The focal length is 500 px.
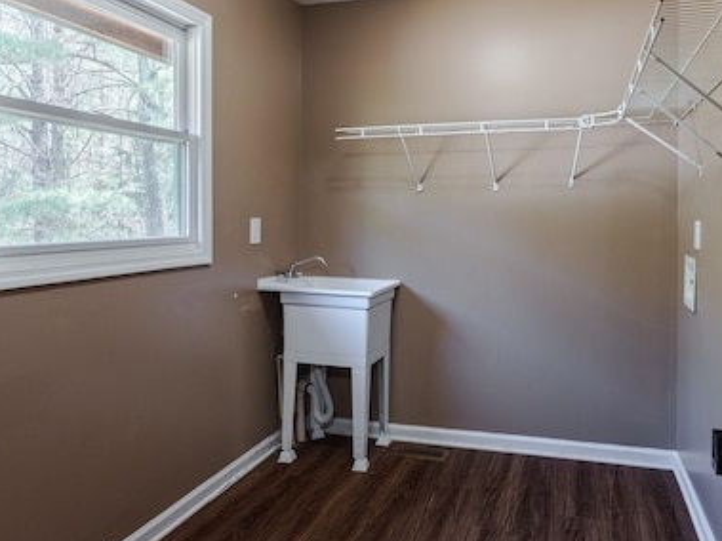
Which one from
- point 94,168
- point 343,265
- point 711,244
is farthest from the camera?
point 343,265

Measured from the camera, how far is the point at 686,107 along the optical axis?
1.79 metres

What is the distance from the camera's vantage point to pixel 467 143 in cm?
248

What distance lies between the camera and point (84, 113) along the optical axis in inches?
69.2

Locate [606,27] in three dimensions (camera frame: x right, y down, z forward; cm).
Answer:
(119, -117, 216)

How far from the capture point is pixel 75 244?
1.78m

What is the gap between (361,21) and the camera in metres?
2.65

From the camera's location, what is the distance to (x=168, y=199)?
2.16m

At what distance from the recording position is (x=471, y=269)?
8.33 feet

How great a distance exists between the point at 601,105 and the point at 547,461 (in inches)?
69.1

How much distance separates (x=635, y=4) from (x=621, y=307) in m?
1.45

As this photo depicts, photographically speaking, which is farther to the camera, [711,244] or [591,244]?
[591,244]

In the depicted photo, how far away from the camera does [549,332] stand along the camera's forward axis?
2416 millimetres

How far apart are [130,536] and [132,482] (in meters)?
0.18

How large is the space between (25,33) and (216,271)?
42.3 inches

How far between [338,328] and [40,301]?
1160 millimetres

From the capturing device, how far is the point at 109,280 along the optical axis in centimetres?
186

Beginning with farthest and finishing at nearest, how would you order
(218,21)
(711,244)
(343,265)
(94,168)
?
(343,265), (218,21), (94,168), (711,244)

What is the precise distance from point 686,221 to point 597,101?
2.33 ft

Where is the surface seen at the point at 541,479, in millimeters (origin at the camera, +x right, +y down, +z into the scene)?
(844, 942, 2281)

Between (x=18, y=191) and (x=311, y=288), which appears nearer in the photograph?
(x=18, y=191)

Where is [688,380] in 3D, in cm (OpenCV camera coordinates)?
(137, 45, 194)

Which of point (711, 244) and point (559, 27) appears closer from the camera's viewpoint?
point (711, 244)
